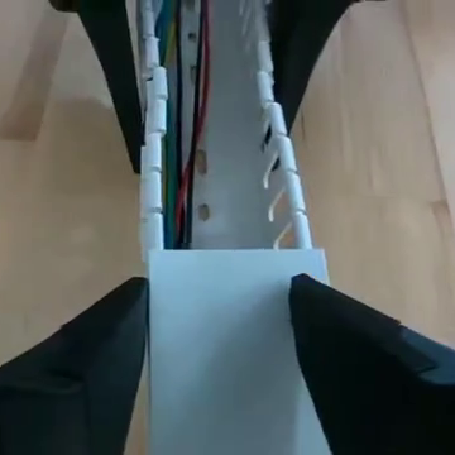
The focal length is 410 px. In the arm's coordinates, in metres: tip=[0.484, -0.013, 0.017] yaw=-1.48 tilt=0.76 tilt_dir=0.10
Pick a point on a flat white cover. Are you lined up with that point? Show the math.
Flat white cover: at (231, 354)
Where the gripper would land if it went straight down: (232, 298)
Gap right in the picture ≈ 0.000 m
Gap up in the picture ≈ -0.014 m
Picture right, in the arm's axes = (cos(yaw), sin(yaw)) = (cos(-1.48), sin(-1.48)) = (0.091, -0.996)
Picture up, in the arm's axes = (-sin(yaw), cos(yaw)) = (0.996, 0.091)
Move = gap right * picture right + gap up * picture up = 0.000 * (0.091, -0.996) + (-0.014) * (0.996, 0.091) = (-0.014, -0.001) m
Goal = tip + move = (0.484, -0.013) + (-0.014, -0.001) = (0.470, -0.014) m
Length of the move = sqrt((-0.014)^2 + (-0.001)^2) = 0.014 m
Lined up (within 0.02 m)? 0.014 < 0.02, so yes
